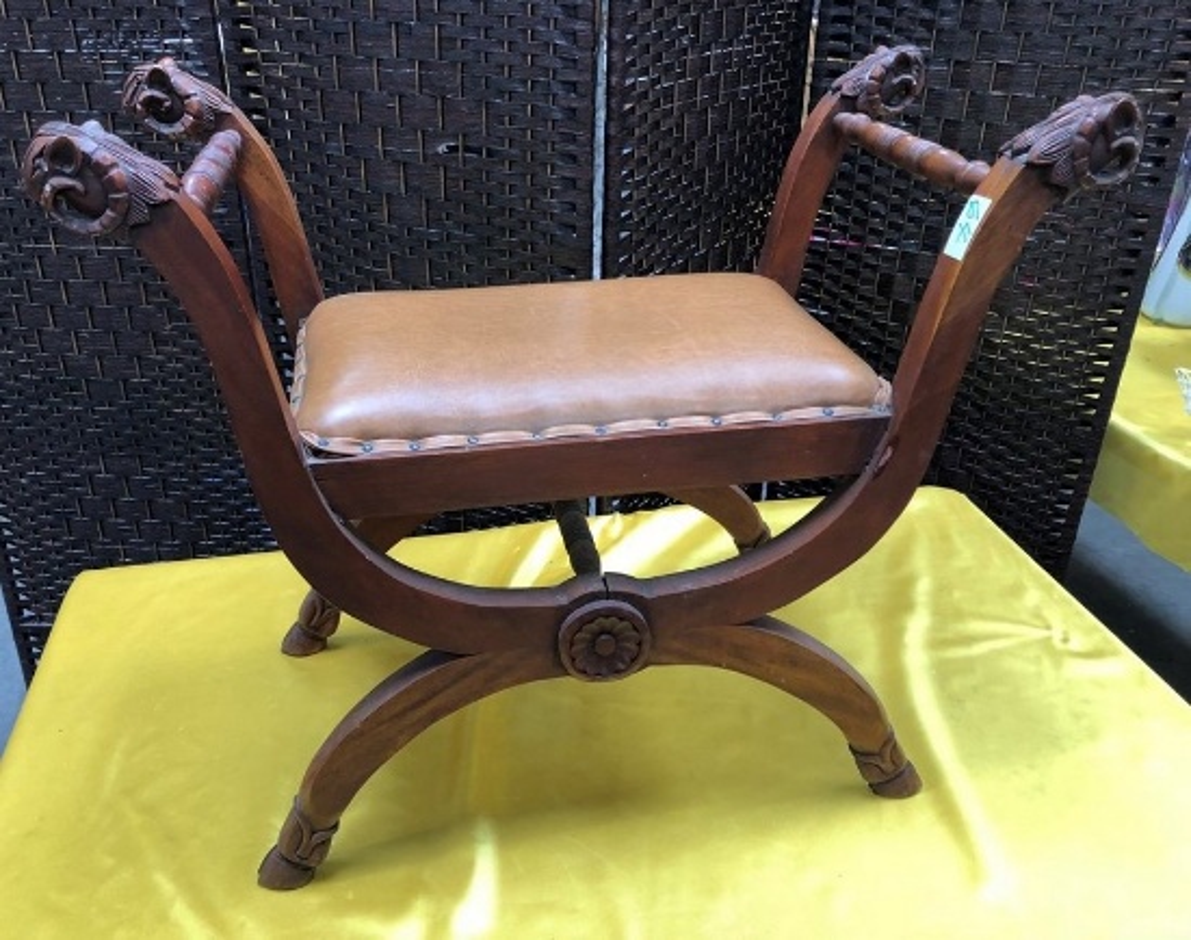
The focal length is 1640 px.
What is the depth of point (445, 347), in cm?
138.4
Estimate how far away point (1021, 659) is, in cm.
172.5
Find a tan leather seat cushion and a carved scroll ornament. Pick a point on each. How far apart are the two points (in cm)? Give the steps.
Tan leather seat cushion: at (566, 364), depth ≈ 135.5 cm
Carved scroll ornament: at (94, 178), depth ≈ 116.9 cm
Offset across the image ≈ 35.4 cm
Depth offset = 135.5 − 116.9 = 18.6 cm
Straight-line distance = √(offset across the image² + depth offset²) = √(35.4² + 18.6²) = 40.0 cm
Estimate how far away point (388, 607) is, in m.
1.38
